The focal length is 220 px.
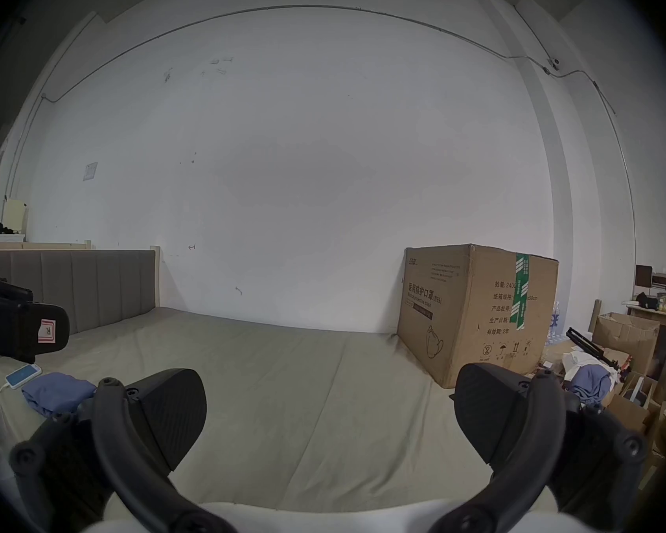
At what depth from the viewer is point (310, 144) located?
1177 mm

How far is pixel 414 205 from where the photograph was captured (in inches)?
48.35

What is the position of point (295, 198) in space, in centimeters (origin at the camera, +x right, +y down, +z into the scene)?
(-20.7, -37.5, 119.0)

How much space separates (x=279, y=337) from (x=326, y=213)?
2.274ft

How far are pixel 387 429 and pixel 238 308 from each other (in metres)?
1.032

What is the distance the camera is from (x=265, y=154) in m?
1.166

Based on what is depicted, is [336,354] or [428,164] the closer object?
[336,354]

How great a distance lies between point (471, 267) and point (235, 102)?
63.80 inches

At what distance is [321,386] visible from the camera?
2.086 feet

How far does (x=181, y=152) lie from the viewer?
1.128 metres

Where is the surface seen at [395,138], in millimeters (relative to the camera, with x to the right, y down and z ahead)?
(388, -787, 1199)

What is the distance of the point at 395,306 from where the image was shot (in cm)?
125.4

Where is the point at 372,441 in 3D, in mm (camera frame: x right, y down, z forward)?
(92, 399, 405)

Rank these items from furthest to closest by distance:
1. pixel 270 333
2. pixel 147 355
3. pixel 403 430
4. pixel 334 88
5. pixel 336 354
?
pixel 334 88 → pixel 270 333 → pixel 336 354 → pixel 147 355 → pixel 403 430

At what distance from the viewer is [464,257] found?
2.140 ft

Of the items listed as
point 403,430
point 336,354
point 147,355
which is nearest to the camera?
point 403,430

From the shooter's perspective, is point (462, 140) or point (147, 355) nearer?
point (147, 355)

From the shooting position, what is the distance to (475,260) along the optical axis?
0.622 meters

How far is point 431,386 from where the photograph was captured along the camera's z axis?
65.8 centimetres

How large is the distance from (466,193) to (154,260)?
6.671ft

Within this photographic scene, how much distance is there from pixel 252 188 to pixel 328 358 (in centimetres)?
98.2

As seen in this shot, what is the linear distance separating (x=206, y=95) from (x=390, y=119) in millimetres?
1296

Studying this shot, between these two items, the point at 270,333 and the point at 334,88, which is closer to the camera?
the point at 270,333
